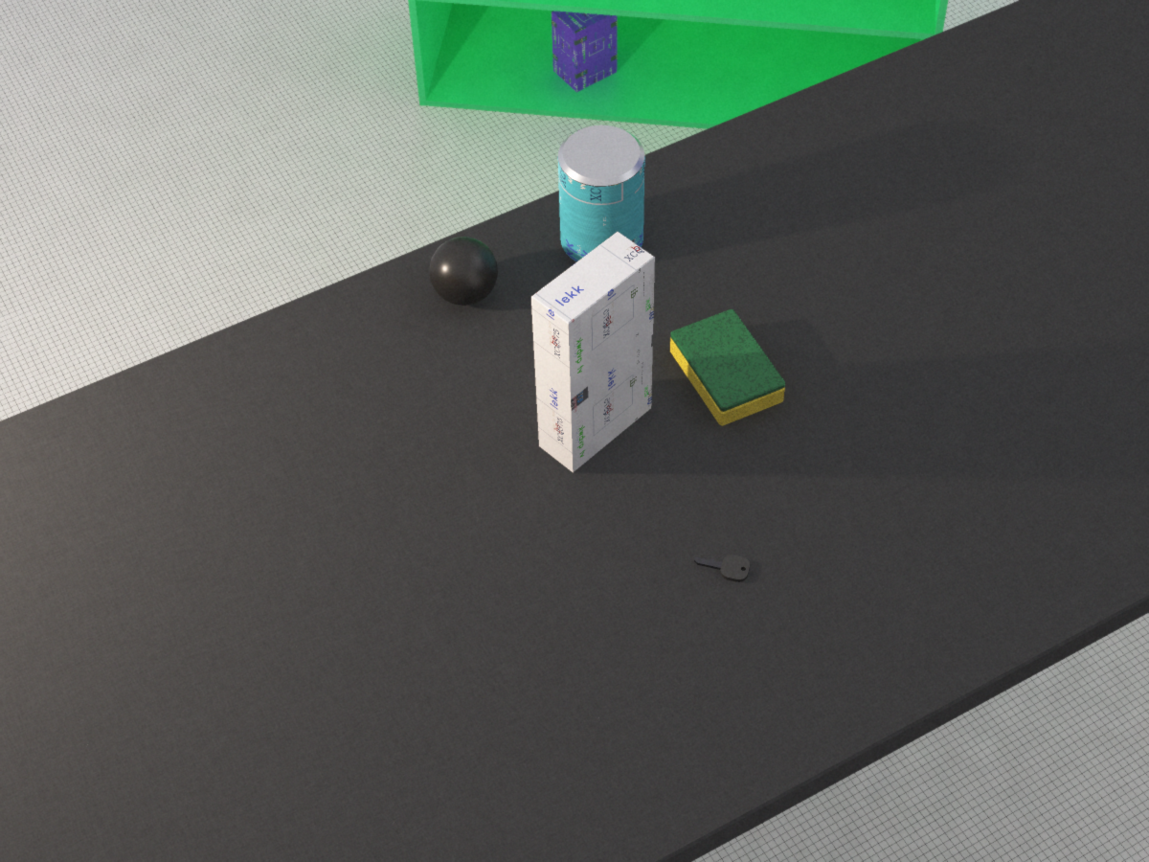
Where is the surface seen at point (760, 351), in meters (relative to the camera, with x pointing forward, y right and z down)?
(1.571, 0.156, -0.066)

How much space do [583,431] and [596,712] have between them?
9.22 inches

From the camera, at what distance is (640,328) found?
57.91 inches

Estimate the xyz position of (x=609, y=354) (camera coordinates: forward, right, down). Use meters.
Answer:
(1.458, 0.027, -0.059)

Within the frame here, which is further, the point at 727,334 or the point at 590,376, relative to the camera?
the point at 727,334

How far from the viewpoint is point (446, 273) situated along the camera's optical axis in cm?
160.1

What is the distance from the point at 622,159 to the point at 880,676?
1.613 ft

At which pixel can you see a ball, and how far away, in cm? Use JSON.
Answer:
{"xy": [463, 271], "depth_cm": 159.8}

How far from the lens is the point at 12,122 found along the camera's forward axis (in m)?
2.867

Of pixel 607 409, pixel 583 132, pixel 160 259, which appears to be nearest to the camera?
pixel 607 409

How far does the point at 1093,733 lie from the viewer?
219.2 centimetres

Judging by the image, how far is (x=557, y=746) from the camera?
54.15 inches

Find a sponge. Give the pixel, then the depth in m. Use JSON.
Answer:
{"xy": [727, 367], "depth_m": 1.561}

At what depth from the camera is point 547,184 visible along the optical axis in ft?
9.067

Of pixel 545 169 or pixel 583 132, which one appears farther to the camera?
pixel 545 169

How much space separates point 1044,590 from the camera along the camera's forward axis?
1451 mm

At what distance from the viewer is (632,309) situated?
1444mm

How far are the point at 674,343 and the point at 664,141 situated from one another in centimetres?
128.0

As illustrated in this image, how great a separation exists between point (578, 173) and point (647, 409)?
8.18 inches
